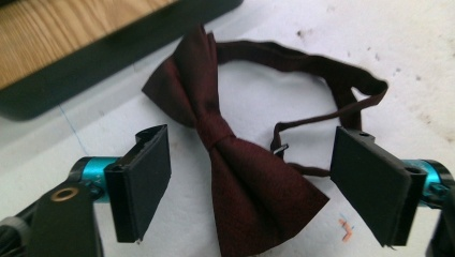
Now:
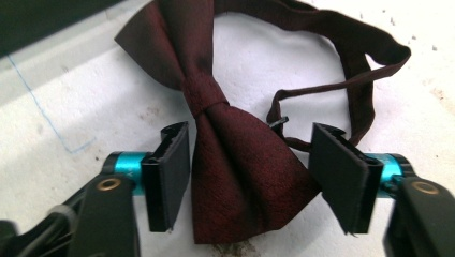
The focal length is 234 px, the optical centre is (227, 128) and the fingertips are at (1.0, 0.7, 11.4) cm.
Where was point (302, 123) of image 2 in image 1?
[300, 150]
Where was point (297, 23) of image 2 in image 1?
[291, 65]
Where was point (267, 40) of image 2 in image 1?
[267, 80]
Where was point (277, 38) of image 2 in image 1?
[275, 78]
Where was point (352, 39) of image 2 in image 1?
[339, 76]
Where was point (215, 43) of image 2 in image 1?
[220, 87]
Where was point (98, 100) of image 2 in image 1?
[127, 137]
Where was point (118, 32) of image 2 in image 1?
[144, 84]
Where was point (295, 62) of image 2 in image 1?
[292, 98]
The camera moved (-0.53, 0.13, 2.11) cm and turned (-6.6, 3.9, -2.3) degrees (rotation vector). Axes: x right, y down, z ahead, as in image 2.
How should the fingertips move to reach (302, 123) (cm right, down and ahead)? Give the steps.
In image 1: (300, 150)
Lens distortion: small
Corrected for the turn = (300, 150) rotated by (6.6, -3.9, 2.3) degrees = (282, 125)
Disparity in x = 282 − 302 = -20 px
Pixels from centre = 282 − 227 = 55 px
Depth = (focal length × move right − pixels from centre × move ahead) ÷ disparity = (234 × (-0.53) − 55 × 2.11) ÷ (-20) = (-124.02 − 116.05) ÷ (-20) = -240.07 ÷ (-20) = 12.0 cm
Right of the camera = (x − centre x) × depth ÷ focal length = (302 − 227) × 12.0 ÷ 234 = 3.8 cm
Down from the camera = (y − centre y) × depth ÷ focal length = (123 − 128) × 12.0 ÷ 234 = -0.3 cm
Offset = (right, down, depth) − fingertips = (3.8, -0.3, 12.0) − (1.0, 0.7, 11.4) = (2.8, -1.0, 0.6) cm
Between the fingers? maybe
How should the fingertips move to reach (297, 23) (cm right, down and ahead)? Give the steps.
In image 1: (291, 65)
Lens distortion: small
Corrected for the turn = (291, 65) rotated by (6.6, -3.9, 2.3) degrees = (279, 39)
Disparity in x = 279 − 297 = -18 px
Pixels from centre = 279 − 227 = 52 px
Depth = (focal length × move right − pixels from centre × move ahead) ÷ disparity = (234 × (-0.53) − 52 × 2.11) ÷ (-18) = (-124.02 − 109.72) ÷ (-18) = -233.74 ÷ (-18) = 13.0 cm
Right of the camera = (x − centre x) × depth ÷ focal length = (297 − 227) × 13.0 ÷ 234 = 3.9 cm
Down from the camera = (y − centre y) × depth ÷ focal length = (23 − 128) × 13.0 ÷ 234 = -5.8 cm
Offset = (right, down, depth) − fingertips = (3.9, -5.8, 13.0) − (1.0, 0.7, 11.4) = (2.9, -6.5, 1.6) cm
Between the fingers? no
